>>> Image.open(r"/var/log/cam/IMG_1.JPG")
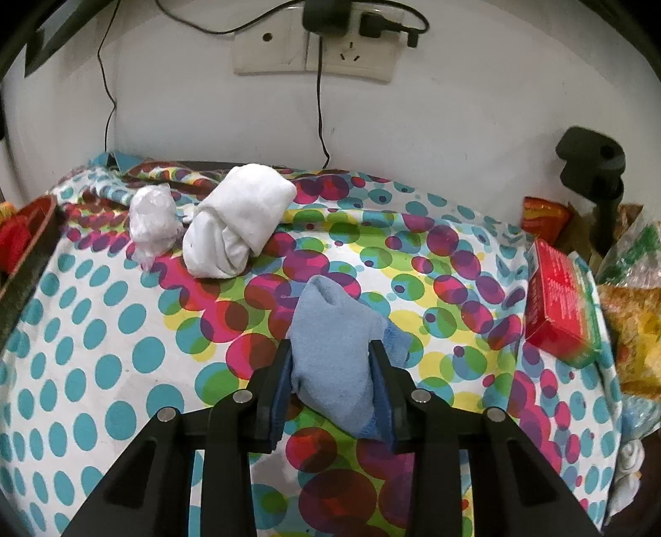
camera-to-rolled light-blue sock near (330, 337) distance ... 0.112 m.
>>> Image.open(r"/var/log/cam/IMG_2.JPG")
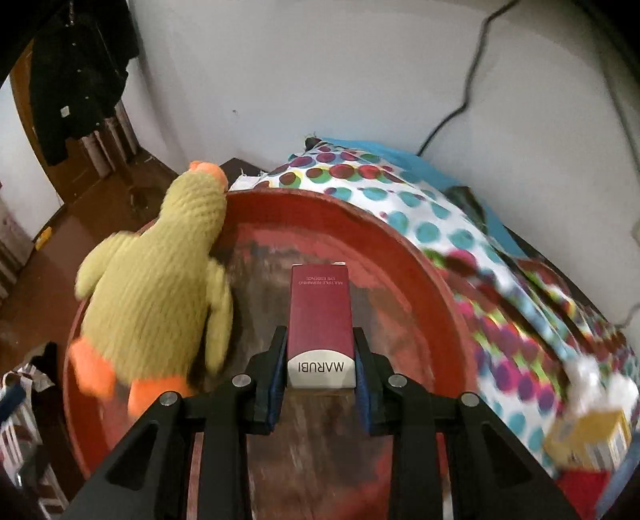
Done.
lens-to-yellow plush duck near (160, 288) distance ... 0.132 m.
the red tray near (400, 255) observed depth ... 0.175 m.
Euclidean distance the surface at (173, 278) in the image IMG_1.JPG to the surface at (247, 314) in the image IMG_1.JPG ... 0.068 m.
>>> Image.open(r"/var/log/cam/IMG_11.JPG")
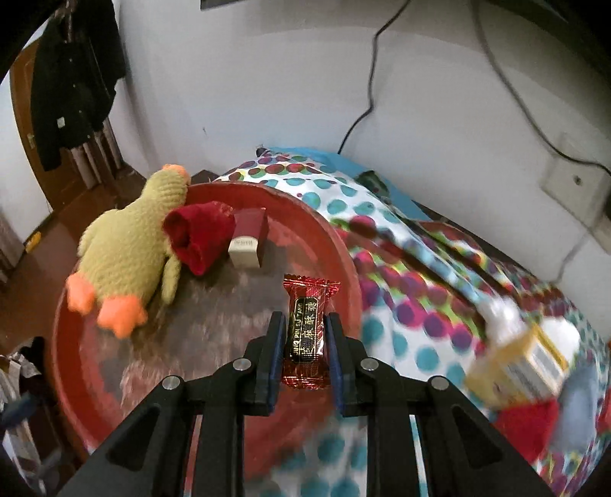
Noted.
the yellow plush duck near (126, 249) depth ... 0.167 m.
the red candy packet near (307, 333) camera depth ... 0.114 m.
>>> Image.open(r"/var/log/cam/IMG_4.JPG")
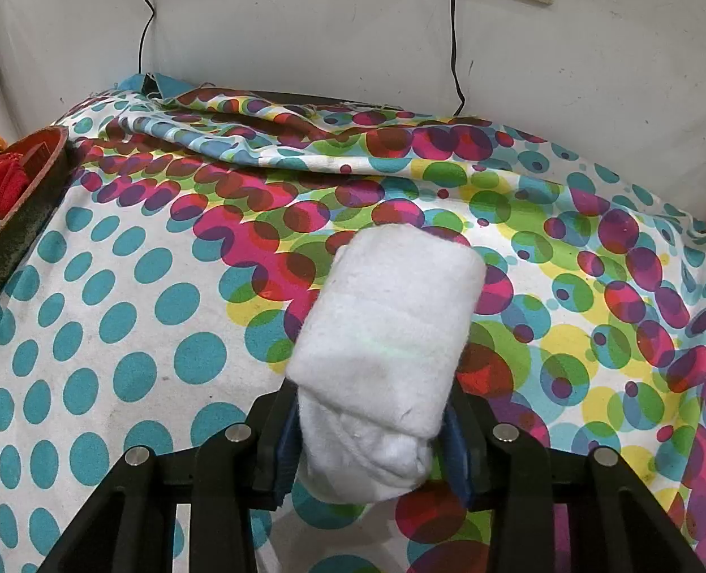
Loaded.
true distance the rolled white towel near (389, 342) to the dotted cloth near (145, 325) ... 0.126 m.
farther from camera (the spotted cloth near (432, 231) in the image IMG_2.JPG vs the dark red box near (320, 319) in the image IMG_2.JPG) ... The spotted cloth.
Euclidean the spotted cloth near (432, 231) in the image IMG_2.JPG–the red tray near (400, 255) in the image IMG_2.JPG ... 0.062 m.
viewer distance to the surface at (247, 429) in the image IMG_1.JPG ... 0.064 m.
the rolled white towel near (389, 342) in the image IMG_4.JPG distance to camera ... 0.083 m.
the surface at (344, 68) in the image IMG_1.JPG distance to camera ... 0.198 m.
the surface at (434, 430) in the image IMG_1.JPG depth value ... 0.058 m.
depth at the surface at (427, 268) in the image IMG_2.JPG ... 0.160 m.
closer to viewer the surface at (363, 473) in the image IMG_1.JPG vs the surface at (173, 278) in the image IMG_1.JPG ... The surface at (363, 473) in the image IMG_1.JPG.
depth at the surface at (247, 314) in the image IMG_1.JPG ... 0.149 m.
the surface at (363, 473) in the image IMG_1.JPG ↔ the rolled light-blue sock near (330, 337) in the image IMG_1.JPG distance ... 0.070 m.
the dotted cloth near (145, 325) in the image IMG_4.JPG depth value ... 0.146 m.
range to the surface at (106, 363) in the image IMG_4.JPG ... 0.133 m.
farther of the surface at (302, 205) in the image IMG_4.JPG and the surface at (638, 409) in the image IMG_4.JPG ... The surface at (302, 205) in the image IMG_4.JPG.
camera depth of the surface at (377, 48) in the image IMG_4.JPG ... 0.240 m.
